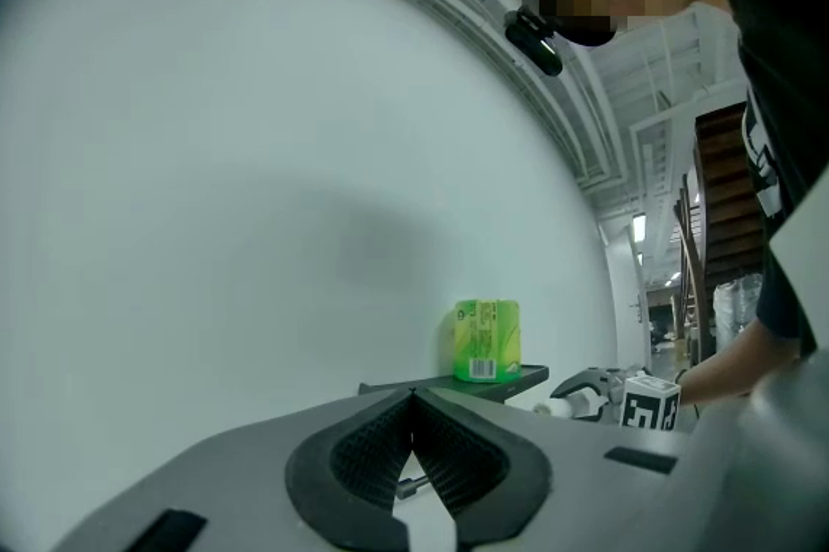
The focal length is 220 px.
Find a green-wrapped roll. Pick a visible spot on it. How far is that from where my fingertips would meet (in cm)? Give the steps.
Where the fingertips would meet: at (425, 382), depth ≈ 11.0 cm
Green-wrapped roll: at (487, 339), depth ≈ 25.8 cm
Ahead = object depth − fingertip depth = 25.8 − 11.0 = 14.8 cm
Right of the fingertips ≈ 8.8 cm
Down from the fingertips ≈ 1.8 cm
Total distance = √(ahead² + right² + down²) = √(14.8² + 8.8² + 1.8²) = 17.3 cm
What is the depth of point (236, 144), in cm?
17.8
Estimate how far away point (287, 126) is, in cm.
21.5
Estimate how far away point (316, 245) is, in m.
0.221
